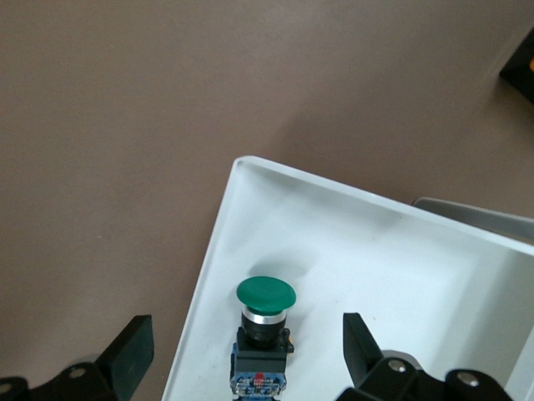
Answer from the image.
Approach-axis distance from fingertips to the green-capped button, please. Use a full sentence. Ignoring sideways offset, the green-capped button is ahead of the fingertips along the gripper's axis by 3.8 cm.
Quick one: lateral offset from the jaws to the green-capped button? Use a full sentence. The off-center distance of the green-capped button from the gripper centerline is 0.9 cm right.
